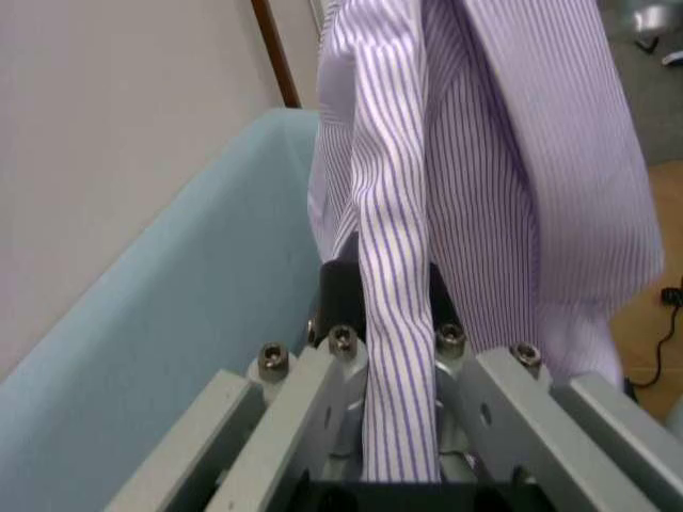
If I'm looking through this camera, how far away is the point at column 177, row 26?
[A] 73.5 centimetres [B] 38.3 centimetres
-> [A] 73.5 centimetres
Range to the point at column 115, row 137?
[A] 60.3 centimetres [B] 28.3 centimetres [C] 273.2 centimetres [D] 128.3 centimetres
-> [A] 60.3 centimetres
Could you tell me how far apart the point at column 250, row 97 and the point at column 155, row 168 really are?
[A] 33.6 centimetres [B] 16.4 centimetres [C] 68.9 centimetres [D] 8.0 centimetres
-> [A] 33.6 centimetres
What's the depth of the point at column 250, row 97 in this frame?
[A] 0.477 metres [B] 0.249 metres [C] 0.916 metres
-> [C] 0.916 metres
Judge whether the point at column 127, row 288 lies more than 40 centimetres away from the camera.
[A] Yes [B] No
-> [A] Yes
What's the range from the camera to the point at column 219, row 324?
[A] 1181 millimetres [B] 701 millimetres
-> [B] 701 millimetres
